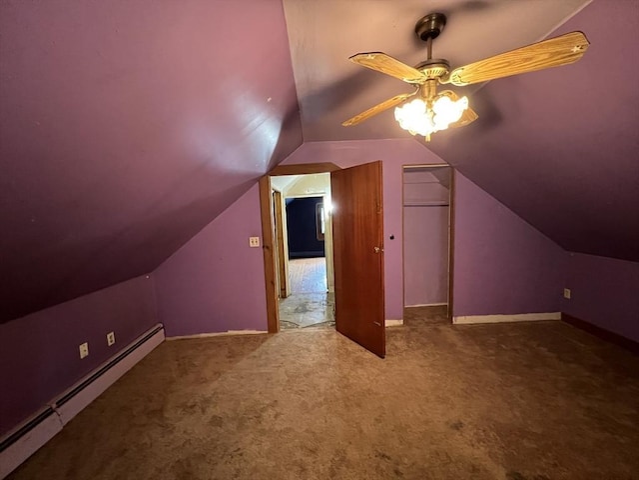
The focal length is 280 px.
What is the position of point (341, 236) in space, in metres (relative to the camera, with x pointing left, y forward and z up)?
(-0.25, 3.10, 0.04)

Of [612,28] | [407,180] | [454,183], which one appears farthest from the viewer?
[407,180]

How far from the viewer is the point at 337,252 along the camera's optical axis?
10.5 feet

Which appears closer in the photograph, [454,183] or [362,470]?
[362,470]

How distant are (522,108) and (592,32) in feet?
1.92

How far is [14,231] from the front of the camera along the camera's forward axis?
105cm

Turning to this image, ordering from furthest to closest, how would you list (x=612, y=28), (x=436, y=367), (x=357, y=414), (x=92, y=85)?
(x=436, y=367), (x=357, y=414), (x=612, y=28), (x=92, y=85)

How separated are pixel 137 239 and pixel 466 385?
9.03 ft

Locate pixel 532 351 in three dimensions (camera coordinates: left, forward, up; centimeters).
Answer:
(-206, 268, -108)

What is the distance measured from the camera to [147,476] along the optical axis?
1548 mm

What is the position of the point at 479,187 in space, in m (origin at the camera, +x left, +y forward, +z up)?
(-1.85, 3.20, 0.61)

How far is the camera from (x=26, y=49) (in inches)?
23.9

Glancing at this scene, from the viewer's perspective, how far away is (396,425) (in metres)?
1.83

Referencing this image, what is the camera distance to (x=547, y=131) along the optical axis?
5.97ft

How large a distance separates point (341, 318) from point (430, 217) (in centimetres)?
195

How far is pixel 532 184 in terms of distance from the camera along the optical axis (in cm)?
248

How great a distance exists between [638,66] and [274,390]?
284cm

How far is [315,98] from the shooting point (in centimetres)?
199

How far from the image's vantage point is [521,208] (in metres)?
3.02

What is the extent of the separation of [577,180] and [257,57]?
237 centimetres

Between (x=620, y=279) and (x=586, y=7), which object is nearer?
(x=586, y=7)

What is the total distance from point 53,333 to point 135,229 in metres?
1.02
